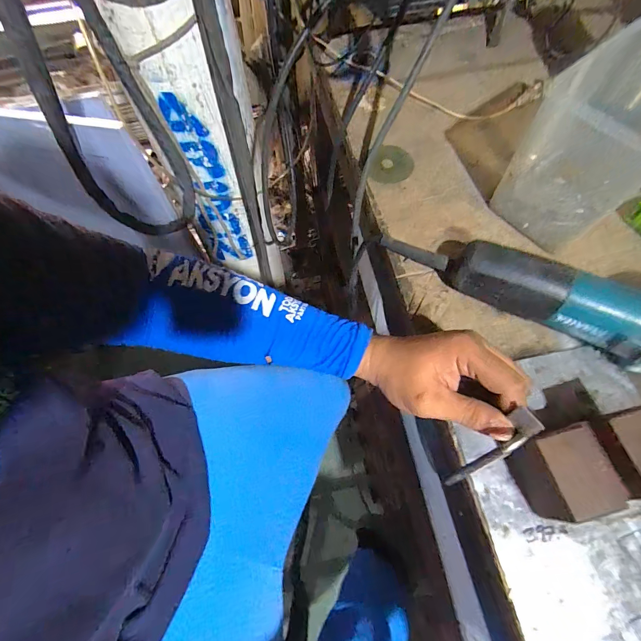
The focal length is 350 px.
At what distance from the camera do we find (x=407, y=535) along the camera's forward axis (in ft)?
2.84

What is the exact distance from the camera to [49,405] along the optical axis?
248 millimetres

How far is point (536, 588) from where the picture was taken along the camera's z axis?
286 mm

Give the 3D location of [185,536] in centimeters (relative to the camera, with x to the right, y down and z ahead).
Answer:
(-14.3, 22.9, 36.7)

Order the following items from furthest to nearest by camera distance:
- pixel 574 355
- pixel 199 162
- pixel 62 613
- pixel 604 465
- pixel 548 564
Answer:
pixel 199 162
pixel 574 355
pixel 548 564
pixel 604 465
pixel 62 613

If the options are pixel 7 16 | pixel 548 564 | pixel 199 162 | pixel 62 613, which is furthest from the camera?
pixel 199 162

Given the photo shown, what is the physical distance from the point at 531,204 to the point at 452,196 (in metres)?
0.09

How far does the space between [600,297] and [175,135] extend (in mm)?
663

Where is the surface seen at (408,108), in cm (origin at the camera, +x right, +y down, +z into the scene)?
(13.0, -31.3, 51.1)

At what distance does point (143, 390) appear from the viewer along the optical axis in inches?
17.35

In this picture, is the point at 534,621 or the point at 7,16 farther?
the point at 7,16

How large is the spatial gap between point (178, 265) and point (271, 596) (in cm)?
39.7

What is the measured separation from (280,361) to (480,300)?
0.23 metres

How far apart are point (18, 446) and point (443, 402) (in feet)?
0.98

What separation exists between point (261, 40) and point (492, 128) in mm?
584

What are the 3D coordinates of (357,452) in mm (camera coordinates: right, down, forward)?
(113, 400, 1049)

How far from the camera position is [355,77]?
1.823 ft

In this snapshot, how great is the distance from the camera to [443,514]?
0.54 metres

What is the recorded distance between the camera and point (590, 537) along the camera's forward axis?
297 millimetres

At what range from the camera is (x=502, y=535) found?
0.30 m

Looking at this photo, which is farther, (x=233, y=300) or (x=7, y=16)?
(x=7, y=16)

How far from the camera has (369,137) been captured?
50.9 cm

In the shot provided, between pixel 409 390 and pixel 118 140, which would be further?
pixel 118 140
